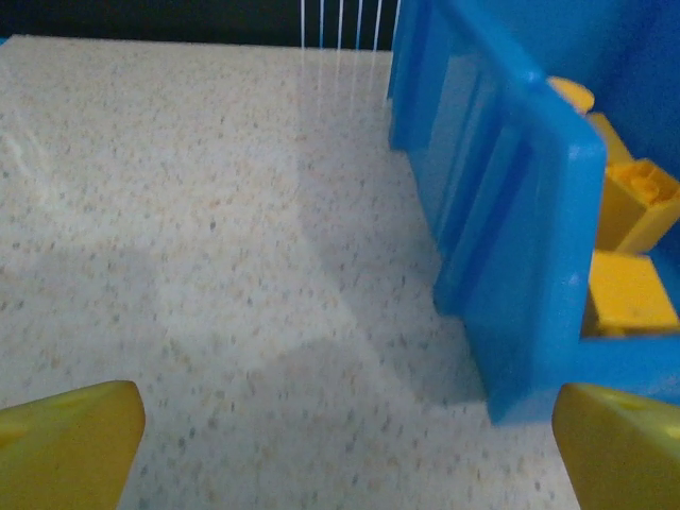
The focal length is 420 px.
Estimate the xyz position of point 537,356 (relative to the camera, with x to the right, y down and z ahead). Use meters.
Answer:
(0.057, 0.029, 0.118)

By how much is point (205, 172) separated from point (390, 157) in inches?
4.80

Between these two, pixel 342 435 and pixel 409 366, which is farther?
pixel 409 366

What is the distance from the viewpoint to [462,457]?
155 millimetres

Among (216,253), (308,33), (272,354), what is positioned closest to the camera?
(272,354)

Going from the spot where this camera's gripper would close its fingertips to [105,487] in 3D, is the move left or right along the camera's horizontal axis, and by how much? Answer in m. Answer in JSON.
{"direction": "left", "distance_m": 0.048}

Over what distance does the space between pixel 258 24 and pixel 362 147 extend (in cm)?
21.2

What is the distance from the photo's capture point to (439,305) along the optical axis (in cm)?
19.5

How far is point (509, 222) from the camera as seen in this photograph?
13.5 cm

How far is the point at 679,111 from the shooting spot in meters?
0.218

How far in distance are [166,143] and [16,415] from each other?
237mm

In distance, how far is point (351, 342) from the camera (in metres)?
0.185

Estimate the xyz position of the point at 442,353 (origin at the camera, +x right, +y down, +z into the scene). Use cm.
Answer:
(4.6, 4.4, 18.4)

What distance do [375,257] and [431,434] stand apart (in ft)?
0.303

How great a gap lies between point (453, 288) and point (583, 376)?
0.064 meters

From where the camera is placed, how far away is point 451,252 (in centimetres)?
18.2

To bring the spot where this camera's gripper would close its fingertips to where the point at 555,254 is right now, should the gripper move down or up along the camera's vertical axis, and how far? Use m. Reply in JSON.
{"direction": "up", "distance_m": 0.034}

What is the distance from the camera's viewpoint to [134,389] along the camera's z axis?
92mm

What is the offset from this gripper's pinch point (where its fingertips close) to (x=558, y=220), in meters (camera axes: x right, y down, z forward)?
(0.054, -0.043, 0.011)

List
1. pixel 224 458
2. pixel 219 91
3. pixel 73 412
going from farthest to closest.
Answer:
pixel 219 91, pixel 224 458, pixel 73 412

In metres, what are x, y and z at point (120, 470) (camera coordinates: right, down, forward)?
(-0.046, 0.046, 0.087)

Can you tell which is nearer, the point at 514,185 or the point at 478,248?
the point at 514,185

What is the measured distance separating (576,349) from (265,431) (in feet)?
0.366

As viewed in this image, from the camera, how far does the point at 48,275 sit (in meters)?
0.199

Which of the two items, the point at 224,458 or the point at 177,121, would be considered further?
the point at 177,121

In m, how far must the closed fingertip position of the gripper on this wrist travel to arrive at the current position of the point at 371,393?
0.081

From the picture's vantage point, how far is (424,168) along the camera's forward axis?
0.797ft
